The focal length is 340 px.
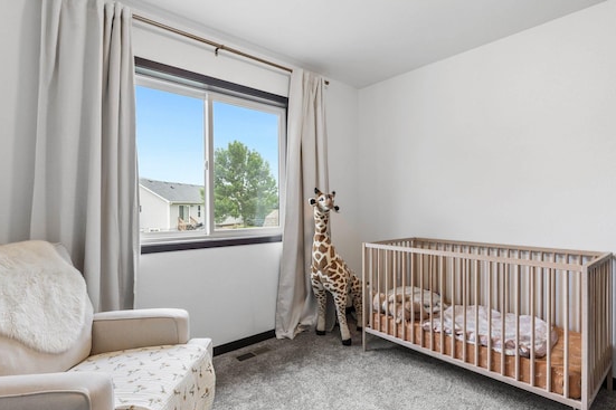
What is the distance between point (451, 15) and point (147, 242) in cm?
251

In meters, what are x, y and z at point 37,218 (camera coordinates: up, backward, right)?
(-0.07, -1.75, -1.38)

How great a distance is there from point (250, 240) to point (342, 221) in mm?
1091

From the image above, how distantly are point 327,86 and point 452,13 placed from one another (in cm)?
135

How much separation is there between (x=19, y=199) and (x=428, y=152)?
9.43 ft

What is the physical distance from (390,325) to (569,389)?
1056 mm

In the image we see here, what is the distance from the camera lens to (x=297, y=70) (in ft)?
9.62

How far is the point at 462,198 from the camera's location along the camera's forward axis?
2.76 meters

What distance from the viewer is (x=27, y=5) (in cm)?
179

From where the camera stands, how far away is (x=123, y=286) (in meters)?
2.03

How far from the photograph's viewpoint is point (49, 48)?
1.79 m

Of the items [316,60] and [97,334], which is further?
[316,60]

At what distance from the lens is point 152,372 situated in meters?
1.38

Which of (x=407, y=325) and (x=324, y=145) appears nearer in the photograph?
(x=407, y=325)

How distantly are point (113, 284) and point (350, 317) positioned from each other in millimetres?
2169

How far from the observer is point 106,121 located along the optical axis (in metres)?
1.96

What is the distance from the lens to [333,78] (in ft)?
10.9

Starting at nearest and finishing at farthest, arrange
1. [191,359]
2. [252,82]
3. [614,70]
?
[191,359] → [614,70] → [252,82]

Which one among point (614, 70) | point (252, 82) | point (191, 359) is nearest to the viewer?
point (191, 359)

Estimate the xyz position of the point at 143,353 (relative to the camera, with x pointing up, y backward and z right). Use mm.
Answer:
(-665, -1554, -736)

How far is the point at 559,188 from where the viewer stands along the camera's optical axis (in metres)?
2.22

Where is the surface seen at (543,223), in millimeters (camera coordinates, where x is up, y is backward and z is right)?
(-128, -2305, 1613)
